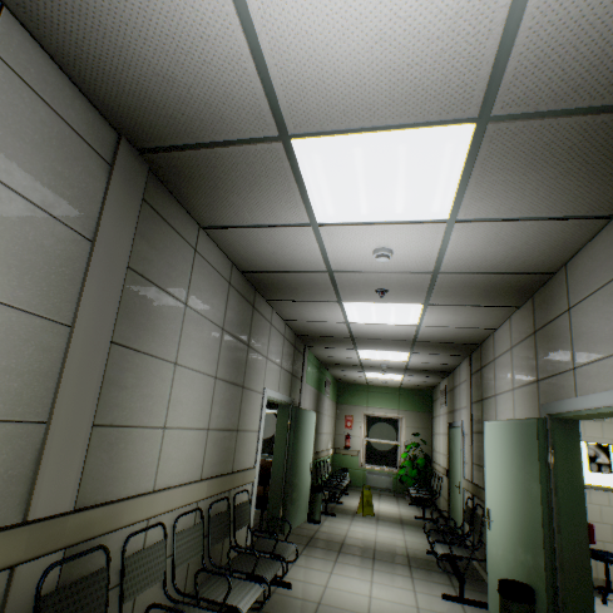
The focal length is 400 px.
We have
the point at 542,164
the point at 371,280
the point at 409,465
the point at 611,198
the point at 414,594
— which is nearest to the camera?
the point at 542,164

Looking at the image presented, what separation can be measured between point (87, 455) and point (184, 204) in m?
1.89

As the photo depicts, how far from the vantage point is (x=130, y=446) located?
2.53 m

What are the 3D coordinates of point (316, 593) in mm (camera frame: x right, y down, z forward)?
(93, 3159, 4382)

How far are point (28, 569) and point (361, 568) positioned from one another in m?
4.80

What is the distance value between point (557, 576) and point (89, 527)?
11.8 feet

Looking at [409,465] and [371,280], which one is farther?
[409,465]

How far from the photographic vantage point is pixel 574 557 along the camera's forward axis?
3386 mm

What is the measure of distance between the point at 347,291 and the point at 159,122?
292 cm

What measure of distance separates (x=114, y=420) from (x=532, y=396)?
3.92m

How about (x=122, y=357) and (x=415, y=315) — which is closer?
(x=122, y=357)

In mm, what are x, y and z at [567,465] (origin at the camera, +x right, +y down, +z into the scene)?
(2179, 1349, 3584)

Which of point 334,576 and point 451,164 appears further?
point 334,576

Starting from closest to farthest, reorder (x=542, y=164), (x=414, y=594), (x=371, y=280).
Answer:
(x=542, y=164)
(x=371, y=280)
(x=414, y=594)

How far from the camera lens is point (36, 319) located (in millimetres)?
1787

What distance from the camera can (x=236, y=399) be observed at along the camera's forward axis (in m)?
4.38

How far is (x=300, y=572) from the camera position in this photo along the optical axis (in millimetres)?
4946

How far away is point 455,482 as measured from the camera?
8231mm

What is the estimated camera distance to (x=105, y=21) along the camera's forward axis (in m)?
1.64

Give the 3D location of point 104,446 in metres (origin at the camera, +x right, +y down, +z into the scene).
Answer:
(-1.21, 0.84, 2.27)

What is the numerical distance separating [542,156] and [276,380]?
14.8 ft

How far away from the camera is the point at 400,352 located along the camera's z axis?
781cm

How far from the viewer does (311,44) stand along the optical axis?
1.71 m
